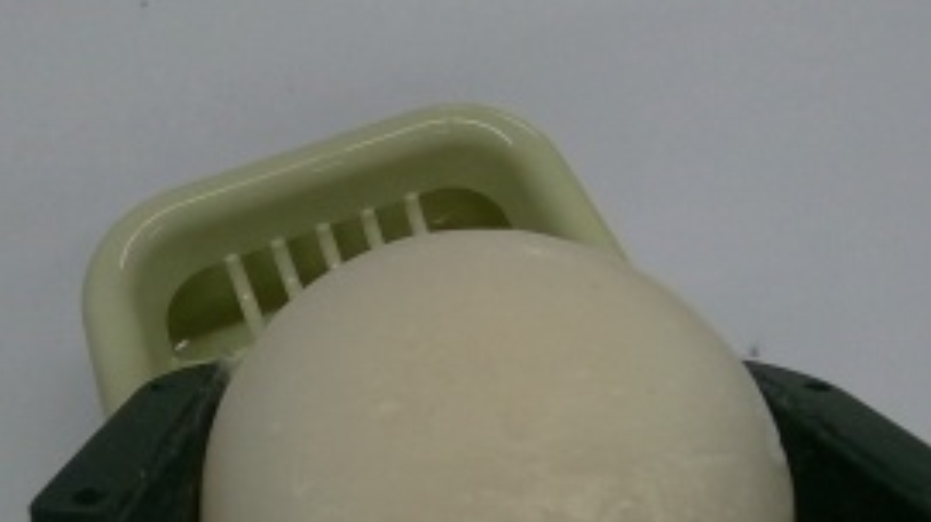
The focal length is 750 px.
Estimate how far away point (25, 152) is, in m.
0.172
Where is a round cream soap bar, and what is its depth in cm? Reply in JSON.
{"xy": [496, 496], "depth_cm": 7.0}
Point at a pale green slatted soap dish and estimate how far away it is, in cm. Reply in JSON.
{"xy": [218, 248], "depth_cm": 13.2}
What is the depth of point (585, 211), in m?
0.125
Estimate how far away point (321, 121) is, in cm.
17.3
